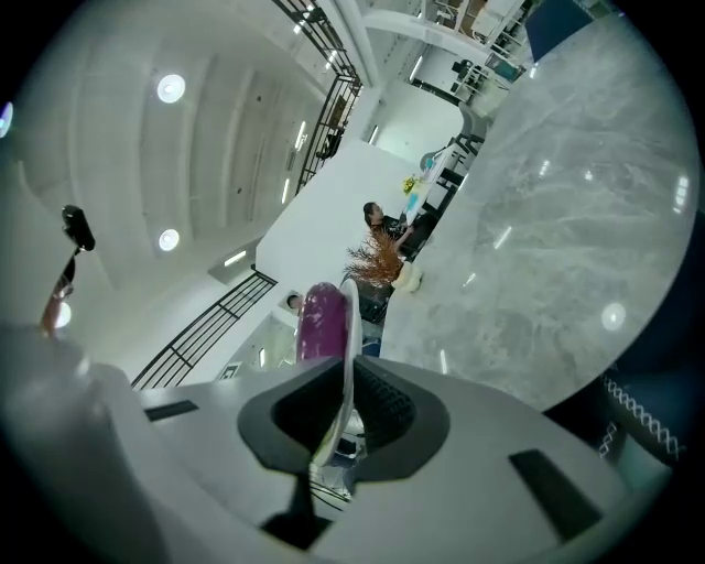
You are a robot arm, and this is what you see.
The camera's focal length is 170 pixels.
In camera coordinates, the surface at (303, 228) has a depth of 3.81 meters.
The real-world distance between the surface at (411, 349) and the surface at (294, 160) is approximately 8.69 meters.
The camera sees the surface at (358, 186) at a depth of 3.01 meters.
